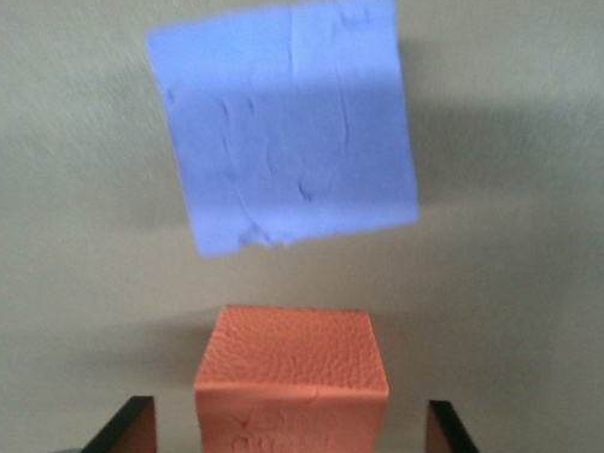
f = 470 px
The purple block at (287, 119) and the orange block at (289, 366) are 0.077 m apart.
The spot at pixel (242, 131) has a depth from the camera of 0.122 m.
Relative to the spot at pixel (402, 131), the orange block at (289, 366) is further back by 0.026 m.
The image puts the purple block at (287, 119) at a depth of 0.122 m.
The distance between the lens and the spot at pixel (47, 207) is 0.186 m.
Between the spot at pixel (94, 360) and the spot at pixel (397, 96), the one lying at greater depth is the spot at pixel (94, 360).
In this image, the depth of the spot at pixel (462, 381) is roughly 0.202 m.
